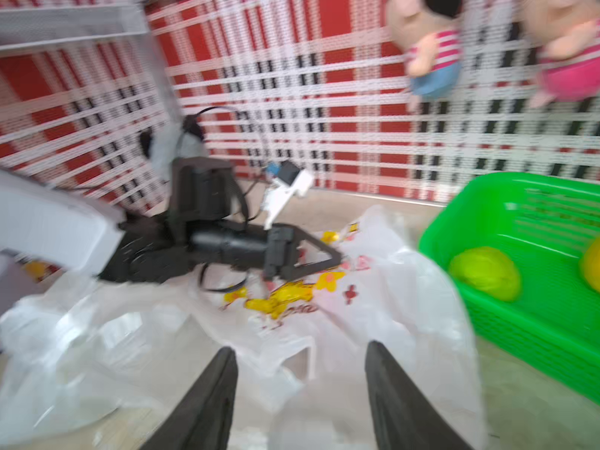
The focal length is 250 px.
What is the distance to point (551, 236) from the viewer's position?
38.5 cm

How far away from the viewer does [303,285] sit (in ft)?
1.06

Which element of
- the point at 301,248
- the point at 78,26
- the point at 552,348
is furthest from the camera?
the point at 78,26

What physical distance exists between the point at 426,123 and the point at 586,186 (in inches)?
9.81

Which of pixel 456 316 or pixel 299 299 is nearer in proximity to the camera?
pixel 456 316

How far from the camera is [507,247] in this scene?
0.42 m

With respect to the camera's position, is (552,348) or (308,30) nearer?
(552,348)

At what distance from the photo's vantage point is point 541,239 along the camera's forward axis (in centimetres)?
39.6

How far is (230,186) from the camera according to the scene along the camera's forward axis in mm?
303

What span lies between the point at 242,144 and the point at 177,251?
53.3cm

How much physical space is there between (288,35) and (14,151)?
0.61 meters

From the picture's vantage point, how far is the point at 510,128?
44.2cm

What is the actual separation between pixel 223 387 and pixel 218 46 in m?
0.72

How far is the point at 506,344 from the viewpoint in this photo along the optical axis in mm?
281

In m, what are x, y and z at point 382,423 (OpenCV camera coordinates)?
(0.025, 0.056, 0.077)

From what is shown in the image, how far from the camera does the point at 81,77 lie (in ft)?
1.90

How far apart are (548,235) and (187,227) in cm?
52.1

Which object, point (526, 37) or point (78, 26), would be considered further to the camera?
point (78, 26)

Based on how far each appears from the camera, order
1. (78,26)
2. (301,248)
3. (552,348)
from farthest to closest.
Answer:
1. (78,26)
2. (301,248)
3. (552,348)

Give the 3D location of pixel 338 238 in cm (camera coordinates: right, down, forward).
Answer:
(5.7, 1.9, 37.5)

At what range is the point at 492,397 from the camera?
0.881 ft

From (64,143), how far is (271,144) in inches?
19.05

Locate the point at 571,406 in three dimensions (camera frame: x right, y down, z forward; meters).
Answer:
(0.268, 0.167, 0.253)
